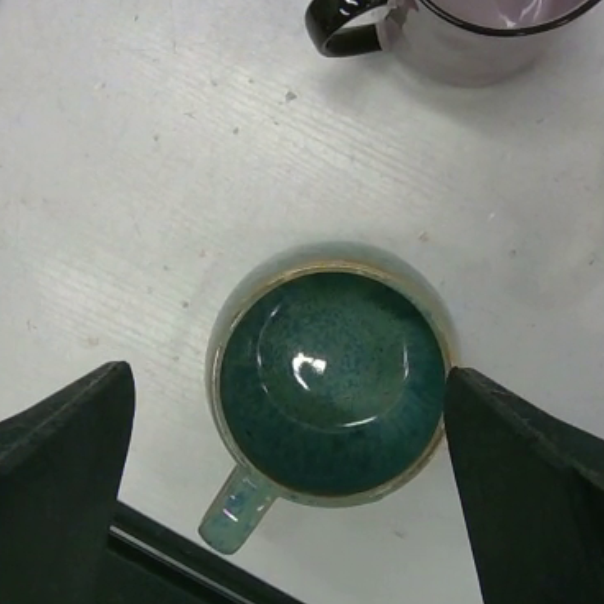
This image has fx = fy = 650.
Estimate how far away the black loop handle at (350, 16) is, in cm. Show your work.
Actual size ~ 3.1 cm
Edge pixels: (307, 31), (386, 4)
Size in pixels = sqrt((386 - 307)**2 + (31 - 4)**2) = 83 px
Depth = focal length * actual size / size in pixels = 650 * 3.1 / 83 = 24.3 cm
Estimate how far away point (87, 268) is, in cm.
32.4
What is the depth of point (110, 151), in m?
0.319
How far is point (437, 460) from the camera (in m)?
0.321
